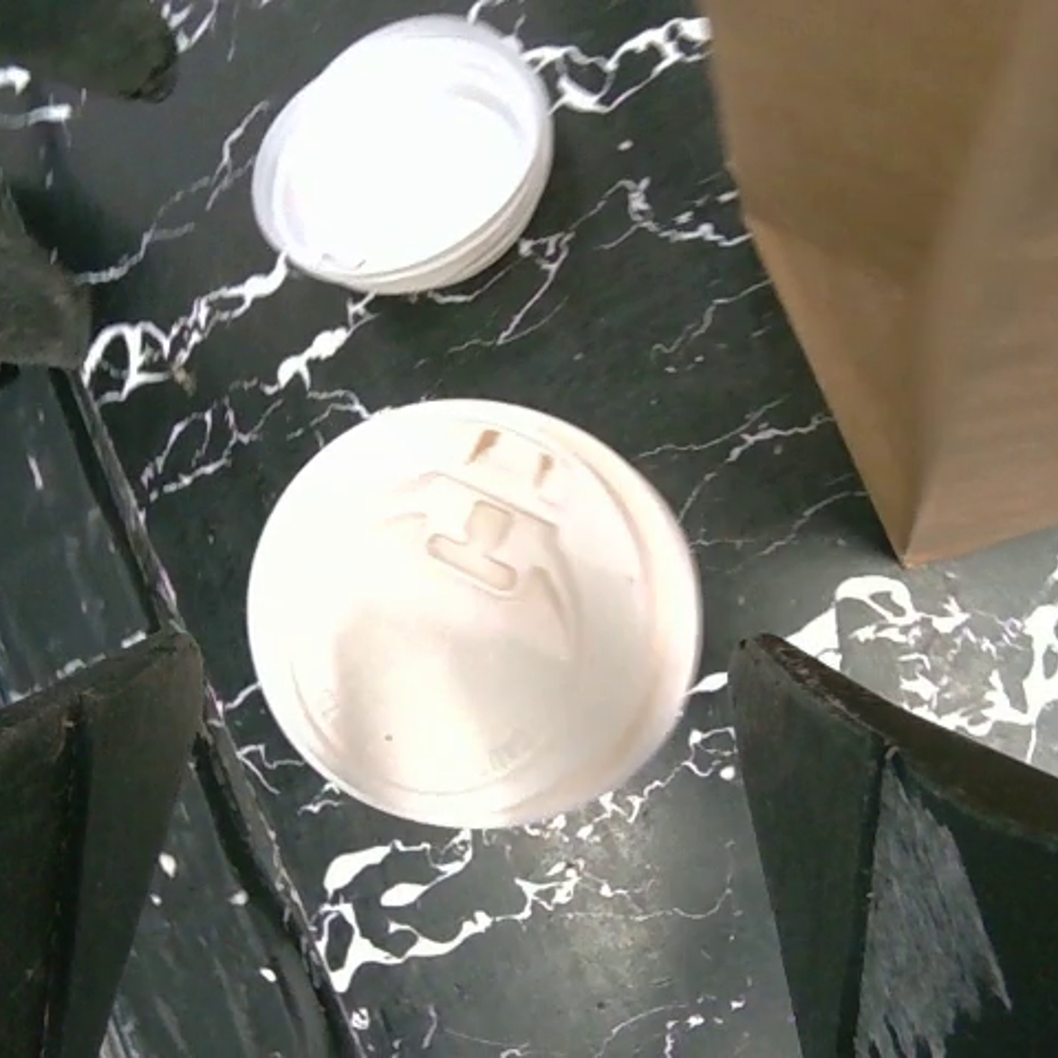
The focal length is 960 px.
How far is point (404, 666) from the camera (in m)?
0.186
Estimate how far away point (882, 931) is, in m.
0.092
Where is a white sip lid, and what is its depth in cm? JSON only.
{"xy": [477, 600], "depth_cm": 18.4}
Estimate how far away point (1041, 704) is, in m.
0.265
